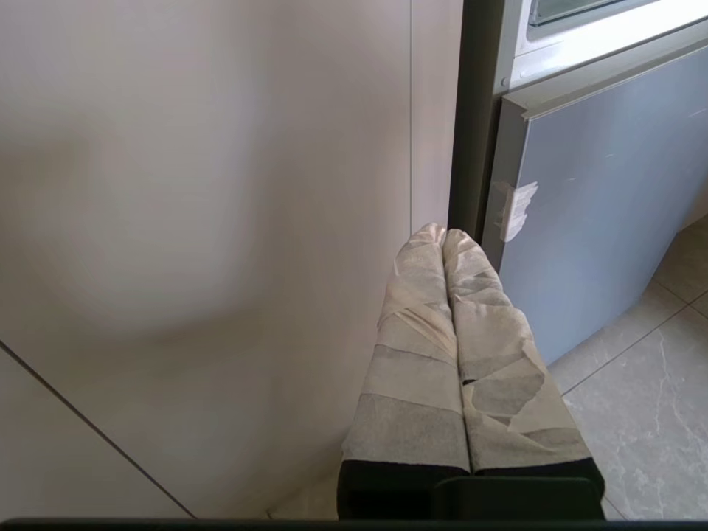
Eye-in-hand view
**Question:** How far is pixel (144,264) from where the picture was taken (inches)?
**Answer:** 18.6 inches, roughly.

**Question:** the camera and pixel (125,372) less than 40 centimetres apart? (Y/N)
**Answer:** N.

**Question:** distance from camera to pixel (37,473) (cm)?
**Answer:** Looks like 56.3 centimetres.

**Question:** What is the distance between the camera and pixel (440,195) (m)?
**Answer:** It's about 0.652 metres away.

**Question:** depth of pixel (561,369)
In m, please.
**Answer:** The camera is 1.142 metres from pixel (561,369).

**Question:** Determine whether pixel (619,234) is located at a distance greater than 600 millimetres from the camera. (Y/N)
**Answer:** Y.

